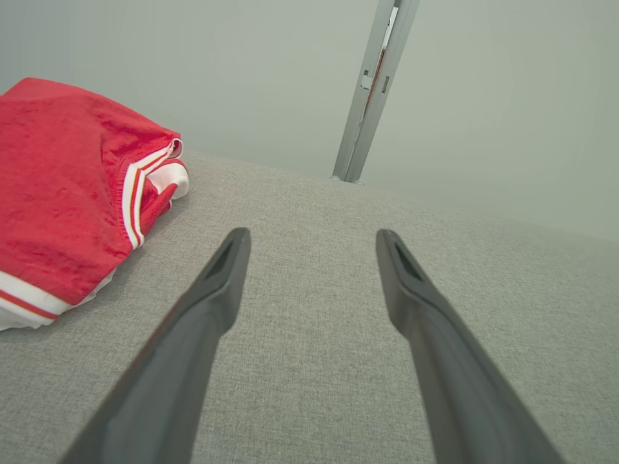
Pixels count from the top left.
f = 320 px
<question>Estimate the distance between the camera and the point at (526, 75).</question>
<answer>27.3 inches.</answer>
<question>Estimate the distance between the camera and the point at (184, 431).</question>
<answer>2.4 inches.</answer>
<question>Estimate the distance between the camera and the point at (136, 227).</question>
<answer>10.1 inches.</answer>
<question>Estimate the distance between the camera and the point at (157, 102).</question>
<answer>27.7 inches.</answer>
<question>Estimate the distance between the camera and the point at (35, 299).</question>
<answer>7.1 inches.</answer>
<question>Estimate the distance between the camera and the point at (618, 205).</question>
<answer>35.3 inches.</answer>
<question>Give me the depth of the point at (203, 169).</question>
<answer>16.2 inches.</answer>
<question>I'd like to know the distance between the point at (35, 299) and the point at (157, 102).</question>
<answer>25.7 inches.</answer>
